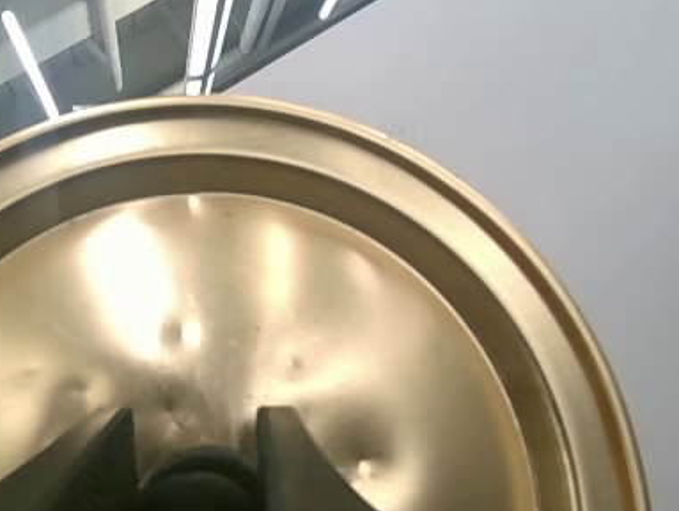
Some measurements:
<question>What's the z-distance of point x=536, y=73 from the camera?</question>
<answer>It's 42.2 cm away.</answer>
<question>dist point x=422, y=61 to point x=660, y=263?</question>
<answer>The distance is about 17.4 cm.</answer>
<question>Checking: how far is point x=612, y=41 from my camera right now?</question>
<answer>Roughly 43.2 cm.</answer>
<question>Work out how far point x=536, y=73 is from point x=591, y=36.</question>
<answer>4.4 cm</answer>
